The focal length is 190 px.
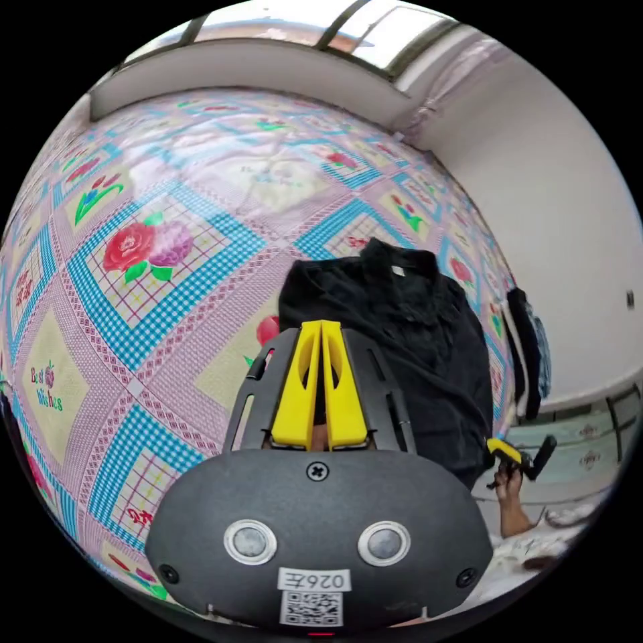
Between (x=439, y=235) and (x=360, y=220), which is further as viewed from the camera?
(x=439, y=235)

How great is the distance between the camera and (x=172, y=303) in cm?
19.4

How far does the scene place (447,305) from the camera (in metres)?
0.369

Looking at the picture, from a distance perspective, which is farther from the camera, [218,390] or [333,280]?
[333,280]

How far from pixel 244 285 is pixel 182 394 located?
6.29 inches

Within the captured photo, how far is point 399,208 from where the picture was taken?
46.9 centimetres

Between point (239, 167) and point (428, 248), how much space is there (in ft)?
1.700

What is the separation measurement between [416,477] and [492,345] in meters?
0.724

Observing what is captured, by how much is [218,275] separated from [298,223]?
168 millimetres

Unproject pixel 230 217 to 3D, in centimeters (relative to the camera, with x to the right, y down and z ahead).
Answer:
(-15.3, -18.0, 25.3)

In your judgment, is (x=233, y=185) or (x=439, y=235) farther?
(x=439, y=235)

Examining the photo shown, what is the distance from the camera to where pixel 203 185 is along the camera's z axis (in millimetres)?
244

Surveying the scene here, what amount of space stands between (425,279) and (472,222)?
3.423ft

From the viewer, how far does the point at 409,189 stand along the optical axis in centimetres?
57.0

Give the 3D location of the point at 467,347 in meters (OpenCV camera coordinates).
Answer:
(0.335, 0.045, 0.367)

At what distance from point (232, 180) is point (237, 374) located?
35.3cm

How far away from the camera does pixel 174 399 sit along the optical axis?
16.8cm

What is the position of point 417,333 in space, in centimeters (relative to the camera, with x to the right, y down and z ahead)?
(16.0, 0.8, 30.1)

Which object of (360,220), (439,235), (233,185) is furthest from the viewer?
(439,235)

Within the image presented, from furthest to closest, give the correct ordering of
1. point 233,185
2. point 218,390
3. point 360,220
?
point 360,220 → point 233,185 → point 218,390

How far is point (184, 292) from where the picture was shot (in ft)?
0.666

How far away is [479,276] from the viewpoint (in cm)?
60.6

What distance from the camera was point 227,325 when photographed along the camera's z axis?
21.7cm
